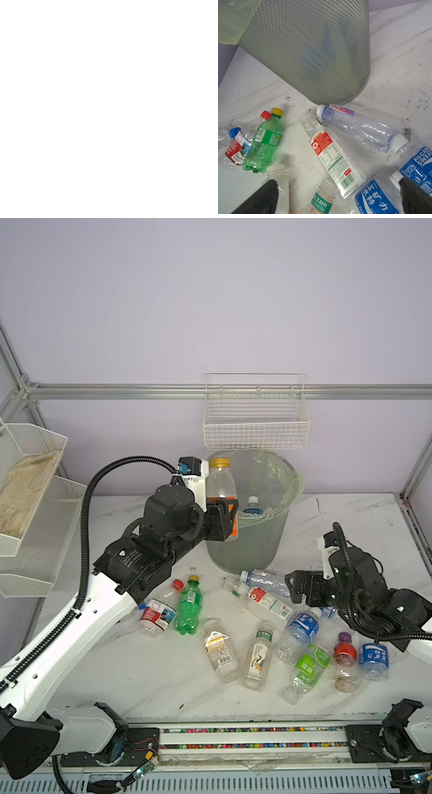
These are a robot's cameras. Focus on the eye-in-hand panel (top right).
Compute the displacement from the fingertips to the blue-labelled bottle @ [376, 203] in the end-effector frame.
Right: 6.2 cm, down: 12.1 cm and forward: 5.6 cm
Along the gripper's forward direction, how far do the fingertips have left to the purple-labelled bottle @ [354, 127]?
16.3 cm
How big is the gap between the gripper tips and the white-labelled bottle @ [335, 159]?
15.1 cm
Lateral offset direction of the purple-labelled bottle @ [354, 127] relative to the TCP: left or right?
Right
